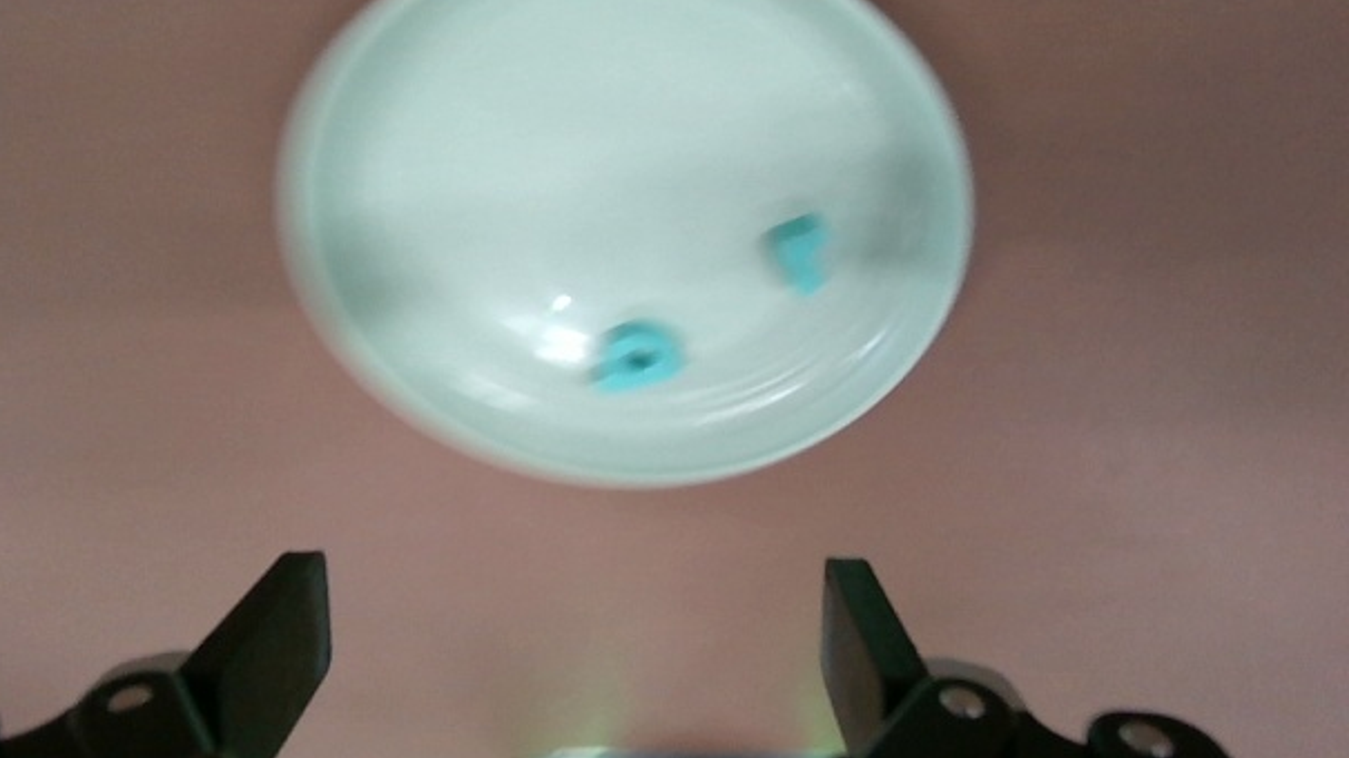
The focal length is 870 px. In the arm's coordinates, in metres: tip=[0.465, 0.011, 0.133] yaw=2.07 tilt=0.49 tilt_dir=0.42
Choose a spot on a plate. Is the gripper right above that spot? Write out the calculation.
Plate: pixel (627, 188)
Going straight down, the gripper lands at: (619, 209)
Error right in the picture ≈ 0.002 m
Error up in the picture ≈ 0.008 m
Picture right, in the arm's axes = (cos(yaw), sin(yaw)) = (cos(2.07), sin(2.07)) = (-0.479, 0.878)
Picture up, in the arm's axes = (-sin(yaw), cos(yaw)) = (-0.878, -0.479)
Move = error right × picture right + error up × picture up = 0.002 × (-0.479, 0.878) + 0.008 × (-0.878, -0.479) = (-0.008, -0.002) m
Target = tip + move = (0.465, 0.011) + (-0.008, -0.002) = (0.457, 0.009) m
Length of the move = √((-0.008)² + (-0.002)²) = 0.008 m
Lined up (within 0.02 m)? 0.008 < 0.02, so yes
